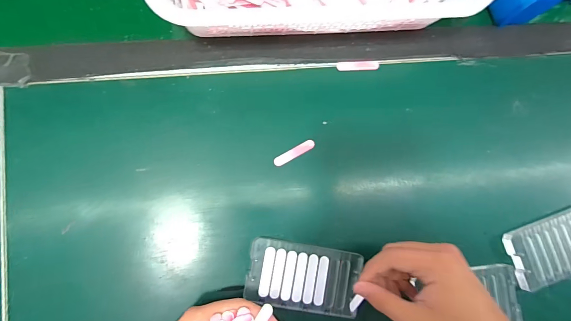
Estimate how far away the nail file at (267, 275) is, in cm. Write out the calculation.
Endpoints: (271, 246), (262, 297)
Real span ≈ 5.5 cm
Span in pixels = sqrt((271 - 262)^2 + (297 - 246)^2) = 52 px
Focal length ≈ 310 px
Depth = focal length * real span / span in pixels = 310 * 5.5 / 52 = 32.8 cm
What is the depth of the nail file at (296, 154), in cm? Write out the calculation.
Endpoints: (274, 164), (314, 142)
Real span ≈ 5.3 cm
Span in pixels = sqrt((314 - 274)^2 + (164 - 142)^2) = 46 px
Depth = focal length * real span / span in pixels = 310 * 5.3 / 46 = 35.7 cm
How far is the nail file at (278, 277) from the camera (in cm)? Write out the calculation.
Endpoints: (282, 248), (273, 299)
Real span ≈ 5.4 cm
Span in pixels = sqrt((282 - 273)^2 + (299 - 248)^2) = 52 px
Depth = focal length * real span / span in pixels = 310 * 5.4 / 52 = 32.2 cm
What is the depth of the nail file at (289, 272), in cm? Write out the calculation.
Endpoints: (293, 250), (284, 301)
Real span ≈ 5.4 cm
Span in pixels = sqrt((293 - 284)^2 + (301 - 250)^2) = 52 px
Depth = focal length * real span / span in pixels = 310 * 5.4 / 52 = 32.2 cm
